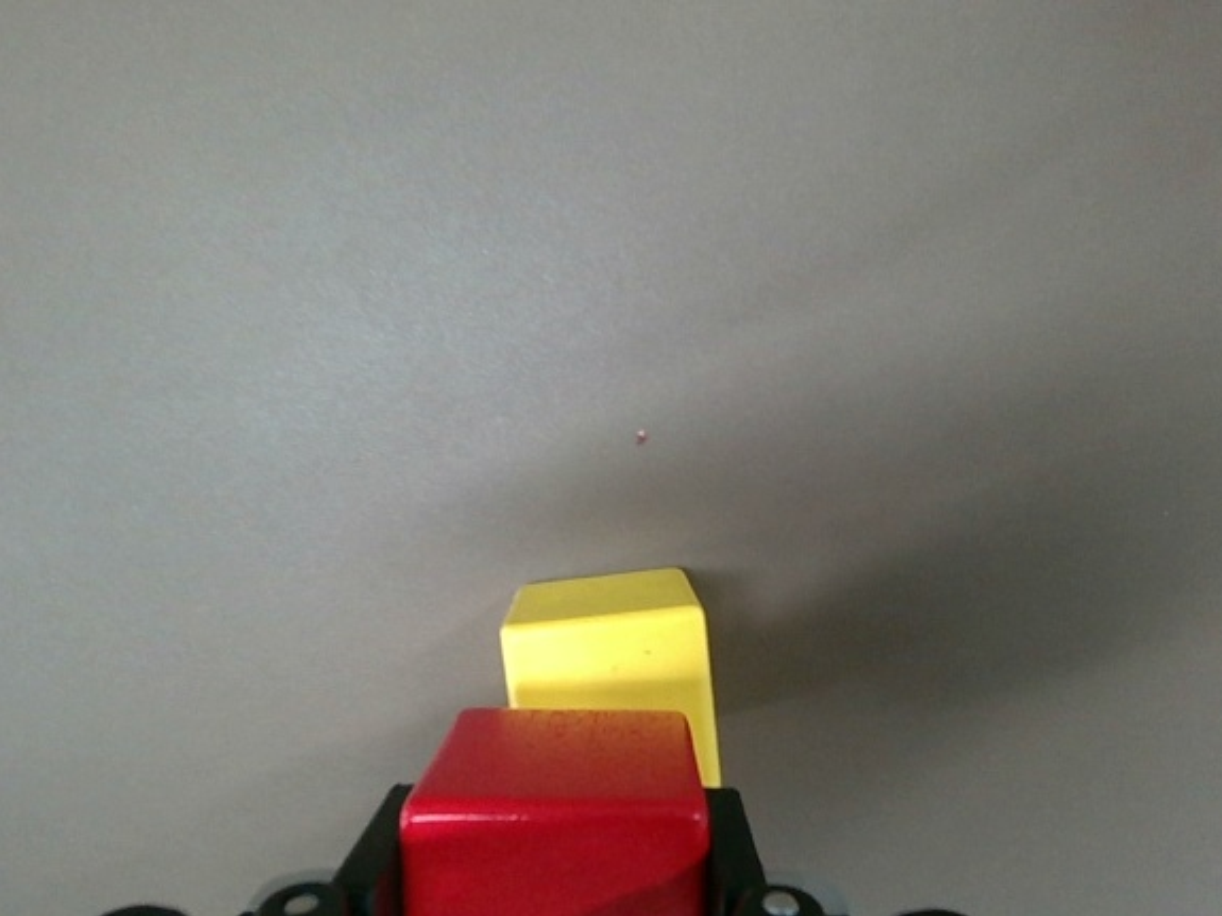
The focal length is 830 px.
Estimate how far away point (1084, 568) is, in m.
0.250
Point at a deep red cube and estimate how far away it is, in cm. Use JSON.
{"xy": [555, 838], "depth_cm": 13.3}
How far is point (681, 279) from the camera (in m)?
0.234
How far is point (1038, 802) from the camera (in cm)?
26.1
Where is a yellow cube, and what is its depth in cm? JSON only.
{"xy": [611, 659], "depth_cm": 19.9}
